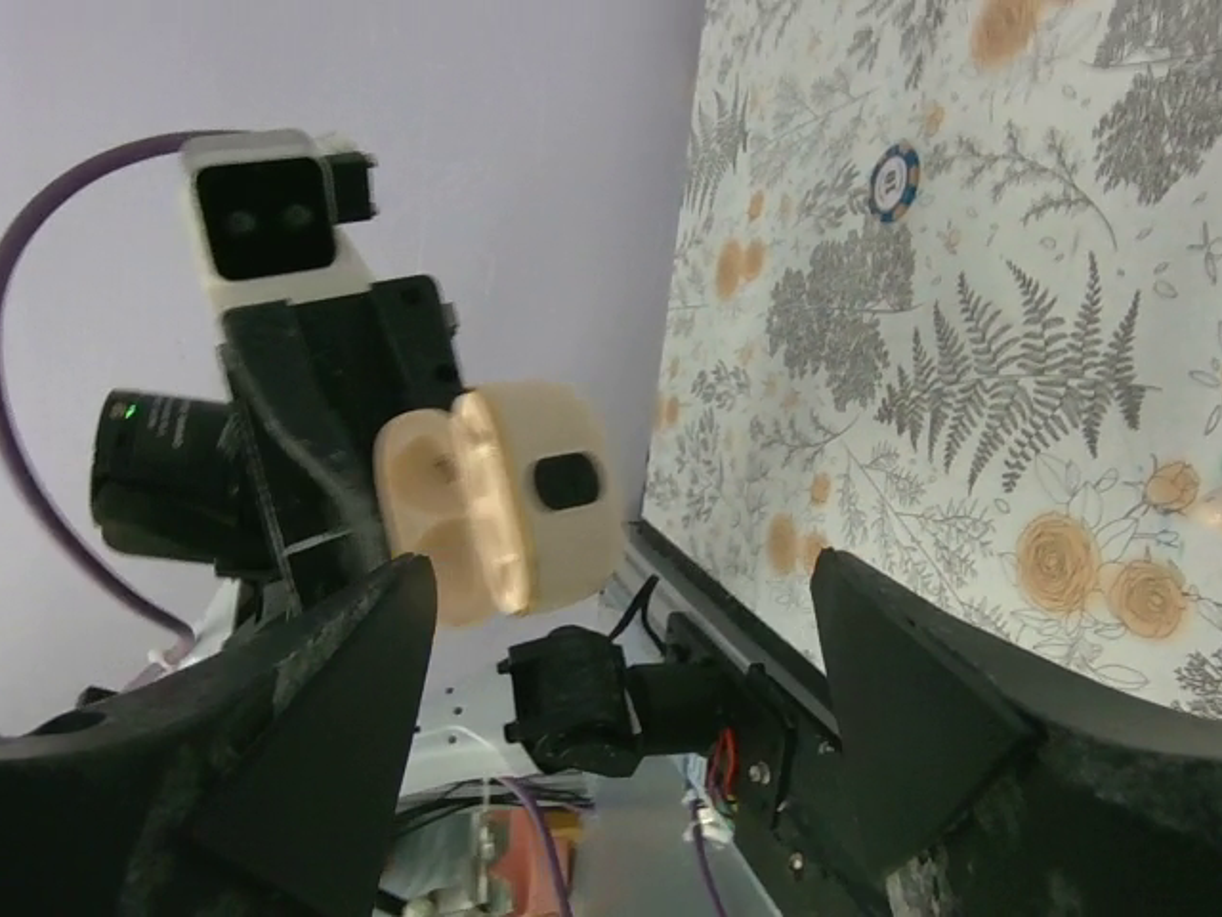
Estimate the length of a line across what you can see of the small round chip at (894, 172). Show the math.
Actual size ≈ 4.0 cm
Opposite edges: (894, 146), (894, 220)
Apparent size = 220 − 146 = 74 px
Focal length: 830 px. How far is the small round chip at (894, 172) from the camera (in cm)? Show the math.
Distance = focal length × actual size / apparent size = 830 × 4.0 / 74 = 44.9 cm
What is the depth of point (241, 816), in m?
0.08
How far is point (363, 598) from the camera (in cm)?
11.7
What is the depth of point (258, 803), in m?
0.08
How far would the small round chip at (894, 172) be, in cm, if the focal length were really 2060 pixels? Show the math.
Distance = focal length × actual size / apparent size = 2060 × 4.0 / 74 = 111.4 cm
